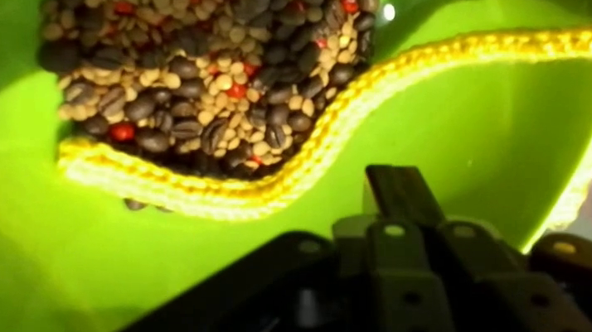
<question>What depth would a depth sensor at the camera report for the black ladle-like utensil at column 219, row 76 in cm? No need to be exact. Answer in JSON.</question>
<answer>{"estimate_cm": null}</answer>
<question>Estimate how far point column 103, row 127 lies from point column 295, row 4 in the physical scene. Report lengths in cm. No need to be exact. Answer in JSON.</question>
<answer>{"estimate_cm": 8}</answer>
<question>Taking depth into account, what's the distance between the yellow knitted strap at column 485, row 47 and point column 142, row 0 in cm? No need to be exact. Answer in JSON.</question>
<answer>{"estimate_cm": 11}</answer>
